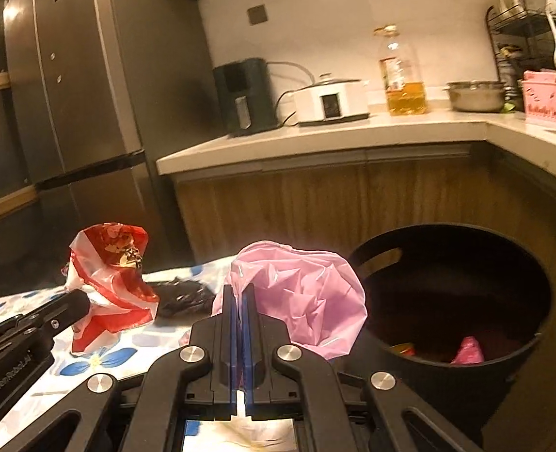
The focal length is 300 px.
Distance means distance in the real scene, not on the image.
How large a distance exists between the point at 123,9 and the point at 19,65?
58.3cm

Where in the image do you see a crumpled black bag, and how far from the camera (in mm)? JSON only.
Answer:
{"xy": [186, 293], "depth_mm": 356}

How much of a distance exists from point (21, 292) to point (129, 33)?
1217mm

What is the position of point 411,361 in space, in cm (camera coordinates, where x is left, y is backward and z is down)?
(-8.9, -16.7, 8.6)

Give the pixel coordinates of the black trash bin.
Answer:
(520, 342)

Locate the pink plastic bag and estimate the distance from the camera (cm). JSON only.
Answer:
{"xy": [302, 293], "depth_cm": 13.4}

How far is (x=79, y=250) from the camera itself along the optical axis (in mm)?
171

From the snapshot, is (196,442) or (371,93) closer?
(196,442)

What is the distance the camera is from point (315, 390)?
6.7 centimetres

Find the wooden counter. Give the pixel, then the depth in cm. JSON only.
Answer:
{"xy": [336, 138], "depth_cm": 73.1}

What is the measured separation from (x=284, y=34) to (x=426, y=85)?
25.72 inches

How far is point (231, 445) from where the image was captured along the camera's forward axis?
0.636 ft

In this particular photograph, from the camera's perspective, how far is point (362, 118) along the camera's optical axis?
3.145ft

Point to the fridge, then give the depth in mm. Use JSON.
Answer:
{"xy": [94, 99], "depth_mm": 735}

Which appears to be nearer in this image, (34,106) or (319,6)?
(34,106)

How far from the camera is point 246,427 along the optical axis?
0.212 meters

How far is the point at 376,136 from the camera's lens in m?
0.698

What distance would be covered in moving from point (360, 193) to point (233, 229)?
0.410 meters

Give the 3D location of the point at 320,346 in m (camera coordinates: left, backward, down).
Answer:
(-0.020, -0.127, 0.054)

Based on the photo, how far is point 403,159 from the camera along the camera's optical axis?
2.349 feet

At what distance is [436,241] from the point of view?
0.339 m

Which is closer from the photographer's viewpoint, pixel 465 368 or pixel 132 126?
pixel 465 368
